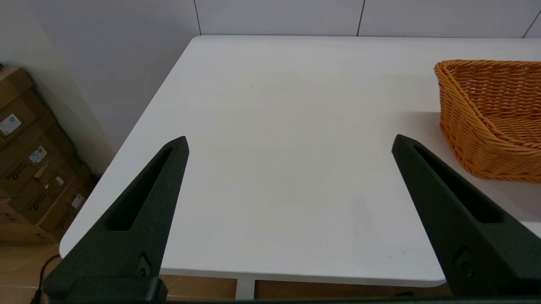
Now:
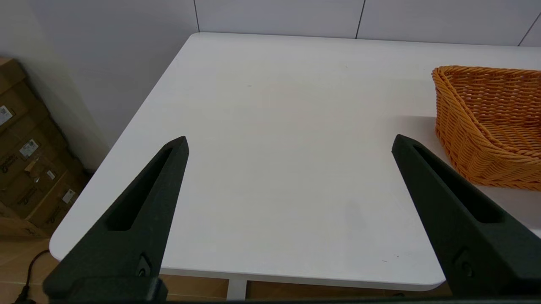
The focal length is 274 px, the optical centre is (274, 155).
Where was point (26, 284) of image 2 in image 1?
[38, 288]
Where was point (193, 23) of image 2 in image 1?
[195, 26]
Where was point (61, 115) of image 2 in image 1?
[67, 121]
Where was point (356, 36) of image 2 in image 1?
[357, 34]
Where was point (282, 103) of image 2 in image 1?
[284, 103]
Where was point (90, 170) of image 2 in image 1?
[97, 175]
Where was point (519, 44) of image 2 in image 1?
[523, 36]
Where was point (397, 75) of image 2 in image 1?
[400, 72]
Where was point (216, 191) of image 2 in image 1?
[220, 192]
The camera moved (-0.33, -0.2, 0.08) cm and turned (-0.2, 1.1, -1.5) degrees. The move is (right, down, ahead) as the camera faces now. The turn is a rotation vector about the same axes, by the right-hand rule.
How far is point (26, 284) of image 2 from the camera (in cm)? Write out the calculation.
Match in image 1: (38, 288)
Lens distortion: small
With the camera's turn undone = (38, 288) rotated by (0.2, -1.1, 1.5) degrees = (26, 283)
Shift in y = 283 − 284 = -1 px, too small to triangulate
Depth by eye ≈ 95.4 cm
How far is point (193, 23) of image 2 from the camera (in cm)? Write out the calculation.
Match in image 1: (195, 26)
Lens distortion: small
With the camera's turn undone = (195, 26) rotated by (0.2, -1.1, 1.5) degrees = (193, 22)
Shift in y = 22 − 23 = -1 px, too small to triangulate
Depth by eye ≈ 67.1 cm
